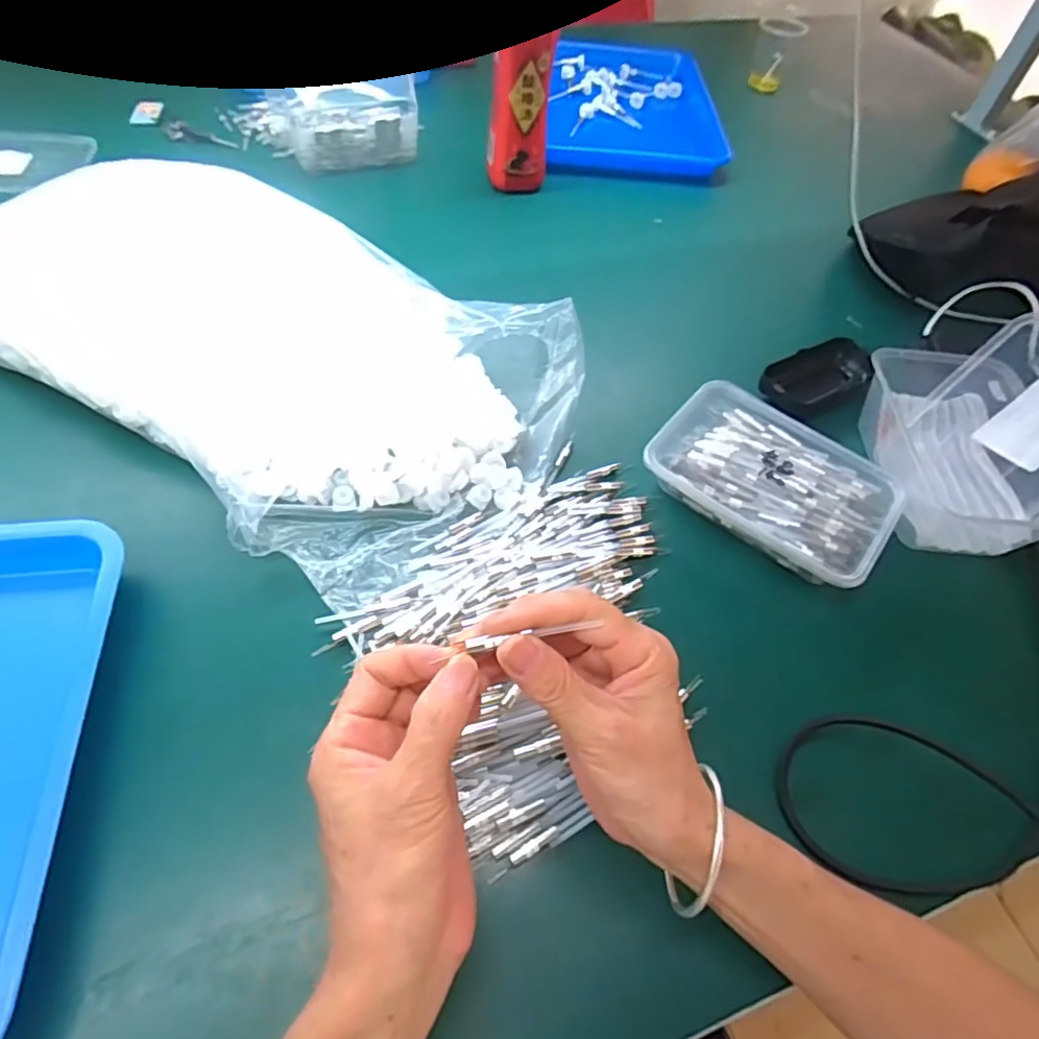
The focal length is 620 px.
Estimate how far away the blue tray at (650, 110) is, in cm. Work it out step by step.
Opposite edges: (545, 146), (730, 146)
Real span ≈ 25.7 cm
Span in the image = 730 - 545 = 185 px
Depth = focal length × real span / span in the image = 620 × 25.7 / 185 = 86.1 cm
